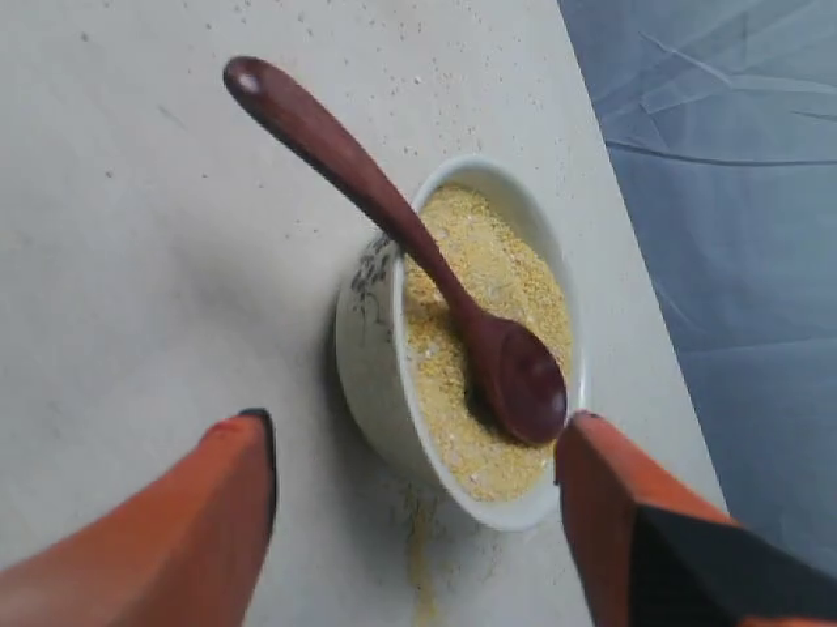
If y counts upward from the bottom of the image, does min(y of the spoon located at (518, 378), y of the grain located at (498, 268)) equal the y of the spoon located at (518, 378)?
Yes
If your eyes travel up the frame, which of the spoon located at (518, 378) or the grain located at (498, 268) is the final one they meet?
The grain
